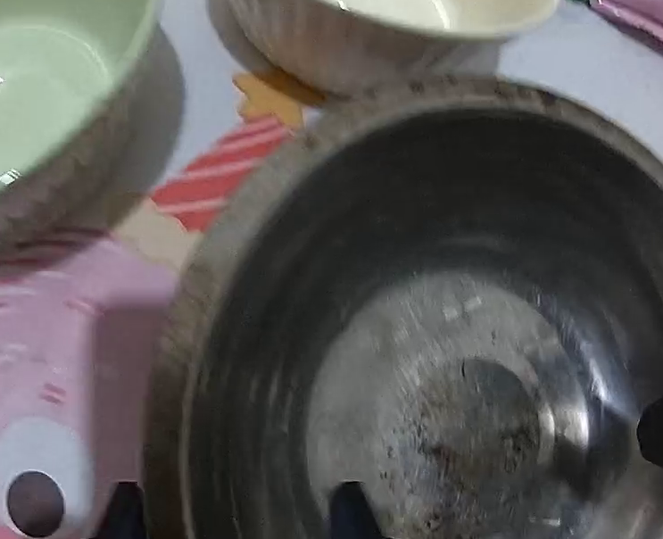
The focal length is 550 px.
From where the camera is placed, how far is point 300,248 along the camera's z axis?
11.9 centimetres

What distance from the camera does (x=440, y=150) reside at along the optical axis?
127 millimetres

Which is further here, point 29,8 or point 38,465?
point 29,8

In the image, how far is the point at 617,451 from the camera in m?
0.154

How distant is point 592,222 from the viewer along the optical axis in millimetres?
144

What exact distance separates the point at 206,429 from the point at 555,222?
0.357 ft

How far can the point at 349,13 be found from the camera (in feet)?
0.405

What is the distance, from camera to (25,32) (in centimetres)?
16.6

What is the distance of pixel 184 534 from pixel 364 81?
131mm

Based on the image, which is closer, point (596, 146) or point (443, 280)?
point (596, 146)

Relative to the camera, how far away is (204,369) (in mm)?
99

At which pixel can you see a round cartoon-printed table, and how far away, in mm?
(95, 301), 149 mm

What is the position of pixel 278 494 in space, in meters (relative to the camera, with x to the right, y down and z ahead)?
(-0.012, 0.057, 0.130)

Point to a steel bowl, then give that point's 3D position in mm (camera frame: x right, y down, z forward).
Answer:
(461, 408), at (39, 40, 156)

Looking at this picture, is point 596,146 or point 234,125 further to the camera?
point 234,125

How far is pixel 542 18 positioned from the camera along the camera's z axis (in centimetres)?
13.9

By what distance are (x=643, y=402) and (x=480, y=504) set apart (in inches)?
2.48

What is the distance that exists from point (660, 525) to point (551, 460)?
4.4cm

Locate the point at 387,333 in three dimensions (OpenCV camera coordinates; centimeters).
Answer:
(1.6, 1.8, 15.7)
